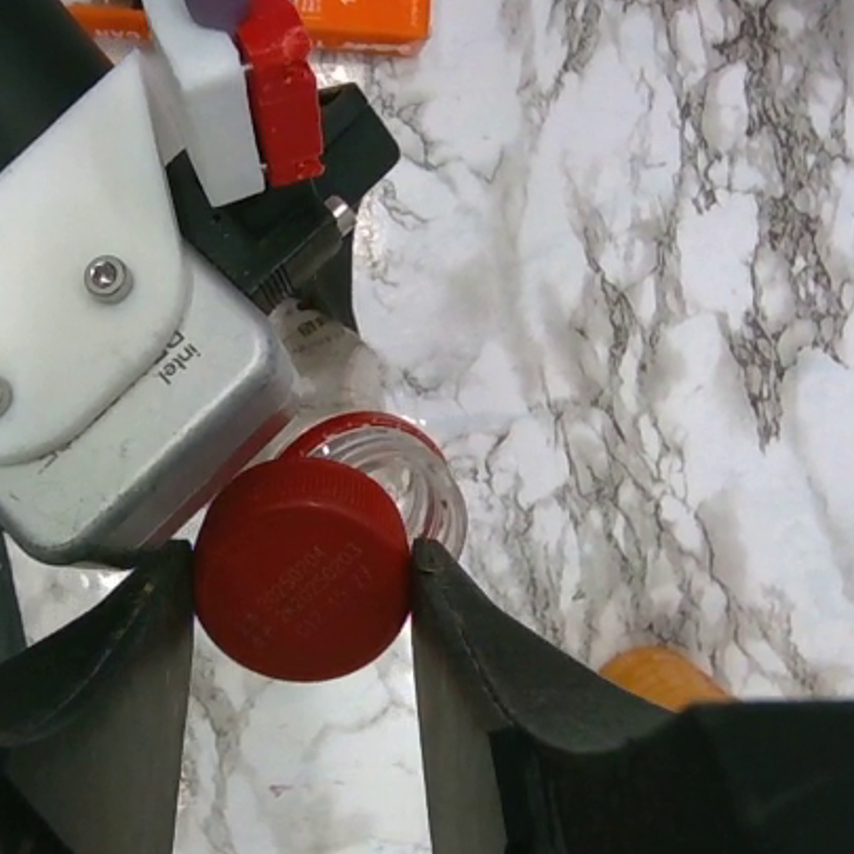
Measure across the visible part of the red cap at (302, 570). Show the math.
Actual span: about 3.9 cm
Endpoints: (302, 458), (302, 680)
Span in pixels = 680 - 458 = 222 px
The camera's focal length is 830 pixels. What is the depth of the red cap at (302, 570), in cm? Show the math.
Distance from the camera = focal length * actual span / span in pixels = 830 * 3.9 / 222 = 14.6 cm
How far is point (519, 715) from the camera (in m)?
0.071
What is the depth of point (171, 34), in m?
0.084
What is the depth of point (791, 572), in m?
0.427
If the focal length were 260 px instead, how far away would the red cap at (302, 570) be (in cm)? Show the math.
Distance from the camera = focal length * actual span / span in pixels = 260 * 3.9 / 222 = 4.6 cm
